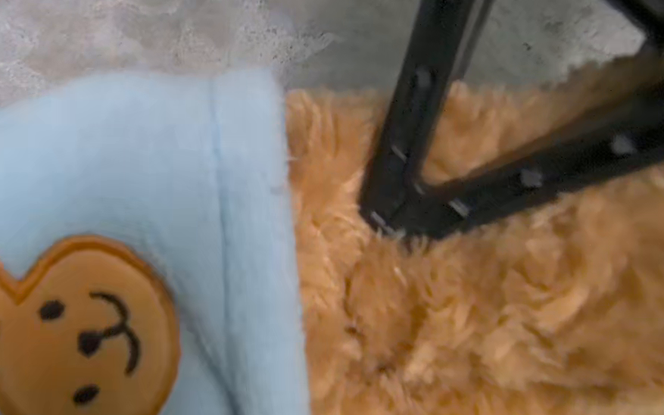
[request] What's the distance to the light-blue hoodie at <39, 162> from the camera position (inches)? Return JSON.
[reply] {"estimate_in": 3.3}
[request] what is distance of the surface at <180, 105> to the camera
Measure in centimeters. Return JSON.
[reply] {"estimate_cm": 8.7}
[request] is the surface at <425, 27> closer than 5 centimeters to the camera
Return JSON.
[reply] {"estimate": false}
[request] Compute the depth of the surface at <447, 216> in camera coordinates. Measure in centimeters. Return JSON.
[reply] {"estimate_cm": 10.5}
